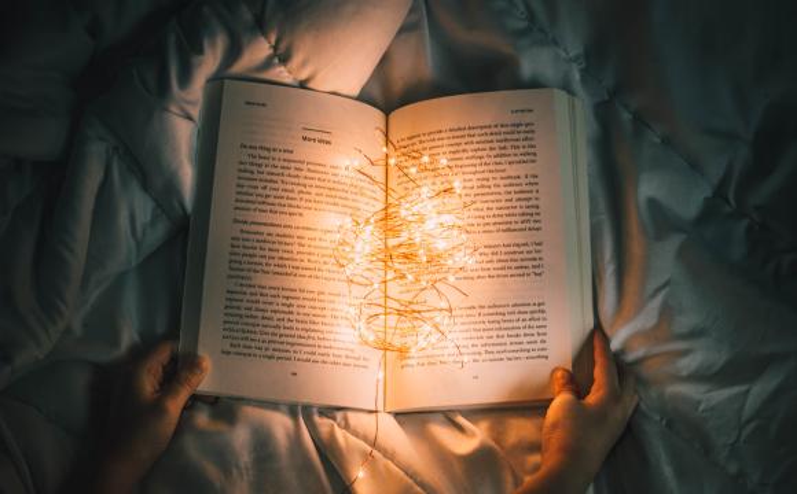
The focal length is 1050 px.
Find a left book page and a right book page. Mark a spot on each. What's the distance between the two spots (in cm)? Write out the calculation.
Left book page: at (279, 244), depth ≈ 70.3 cm
Right book page: at (510, 243), depth ≈ 70.4 cm
Offset across the image ≈ 15.5 cm
Depth offset = 70.4 − 70.3 = 0.1 cm
Straight-line distance = √(offset across the image² + depth offset²) = √(15.5² + 0.1²) = 15.5 cm
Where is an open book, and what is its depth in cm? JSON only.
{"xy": [304, 286], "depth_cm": 70.1}
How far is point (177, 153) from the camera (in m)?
0.698
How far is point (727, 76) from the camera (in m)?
0.701
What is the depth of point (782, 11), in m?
0.697
